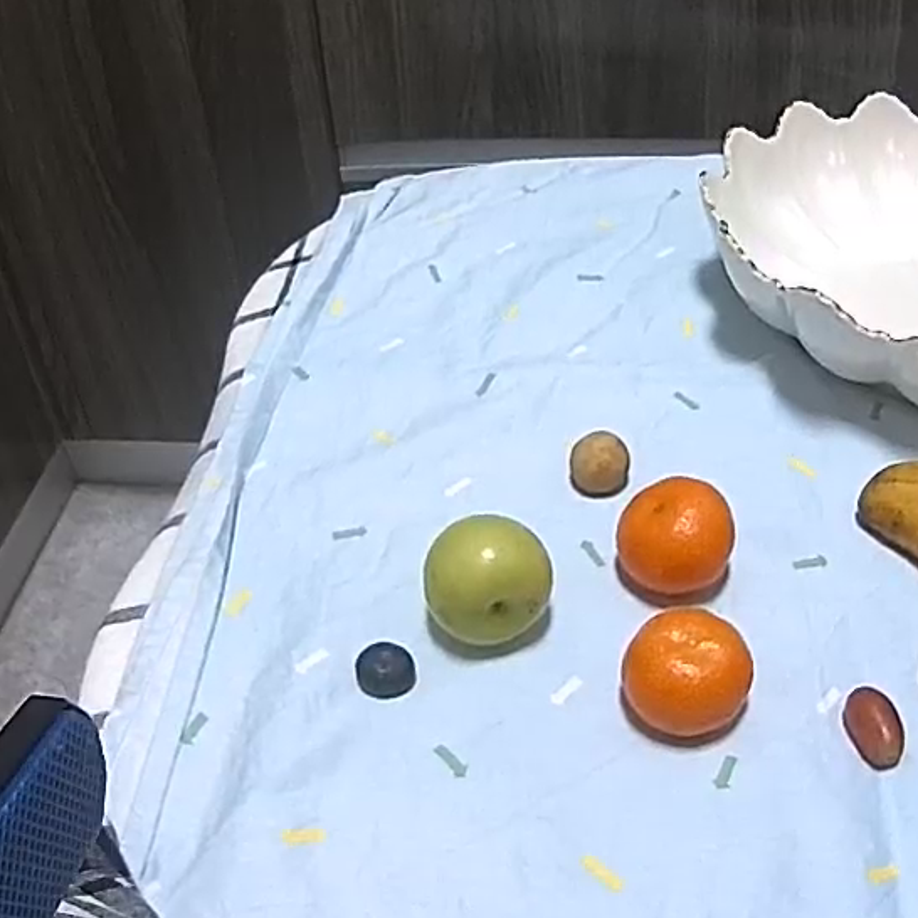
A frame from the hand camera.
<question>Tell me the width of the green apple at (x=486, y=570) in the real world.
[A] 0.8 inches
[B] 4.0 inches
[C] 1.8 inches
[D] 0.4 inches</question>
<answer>C</answer>
